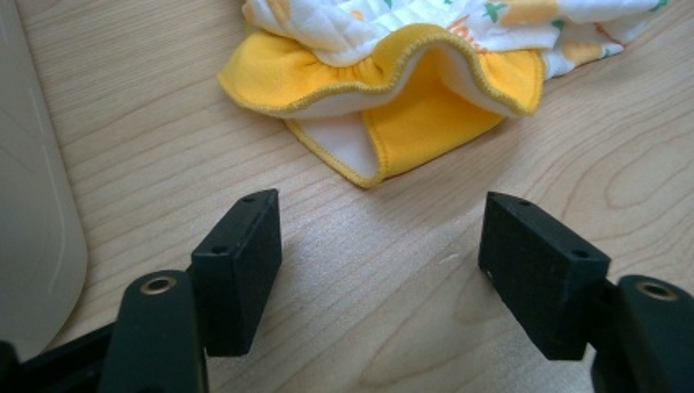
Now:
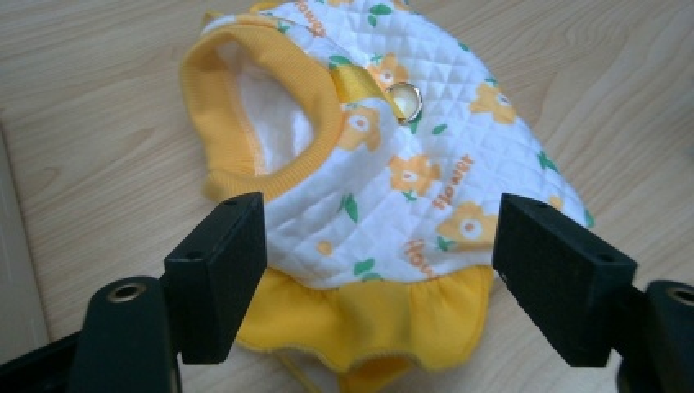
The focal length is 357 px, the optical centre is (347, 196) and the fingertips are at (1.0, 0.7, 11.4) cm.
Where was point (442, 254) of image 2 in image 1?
[490, 28]
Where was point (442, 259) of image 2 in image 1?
[489, 35]
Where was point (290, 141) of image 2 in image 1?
out of view
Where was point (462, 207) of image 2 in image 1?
out of view
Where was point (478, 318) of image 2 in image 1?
[533, 96]
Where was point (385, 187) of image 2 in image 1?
out of view
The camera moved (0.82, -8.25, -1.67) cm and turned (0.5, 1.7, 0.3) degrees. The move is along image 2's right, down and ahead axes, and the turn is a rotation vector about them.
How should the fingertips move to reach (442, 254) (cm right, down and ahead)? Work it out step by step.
Match in image 1: (490, 28)
Lens distortion: small
With the camera's turn undone = (490, 28) rotated by (-0.5, -1.7, -0.3) degrees = (476, 33)
Shift in y = 33 − 254 = -221 px
Pixels from centre = 33 − 196 = -163 px
Depth = (focal length × move down − pixels from centre × move ahead) ÷ shift = (357 × (-8.25) − (-163) × (-1.67)) ÷ (-221) = (-2945.25 − 272.21) ÷ (-221) = -3217.46 ÷ (-221) = 14.6 cm
Right of the camera = (x − centre x) × depth ÷ focal length = (442 − 347) × 14.6 ÷ 357 = 3.9 cm
Down from the camera = (y − centre y) × depth ÷ focal length = (254 − 196) × 14.6 ÷ 357 = 2.4 cm
From the fingertips = (right, down, depth) − fingertips = (3.9, 2.4, 14.6) − (1.0, 0.7, 11.4) = (2.9, 1.7, 3.2) cm
Between the fingers? no
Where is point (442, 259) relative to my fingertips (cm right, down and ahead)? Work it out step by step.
Match in image 1: (489, 35)
Lens distortion: small
With the camera's turn undone = (489, 35) rotated by (-0.5, -1.7, -0.3) degrees = (476, 40)
Shift in y = 40 − 259 = -219 px
Pixels from centre = 40 − 196 = -156 px
Depth = (focal length × move down − pixels from centre × move ahead) ÷ shift = (357 × (-8.25) − (-156) × (-1.67)) ÷ (-219) = (-2945.25 − 260.52) ÷ (-219) = -3205.77 ÷ (-219) = 14.6 cm
Right of the camera = (x − centre x) × depth ÷ focal length = (442 − 347) × 14.6 ÷ 357 = 3.9 cm
Down from the camera = (y − centre y) × depth ÷ focal length = (259 − 196) × 14.6 ÷ 357 = 2.6 cm
From the fingertips = (right, down, depth) − fingertips = (3.9, 2.6, 14.6) − (1.0, 0.7, 11.4) = (2.9, 1.9, 3.2) cm
Between the fingers? no
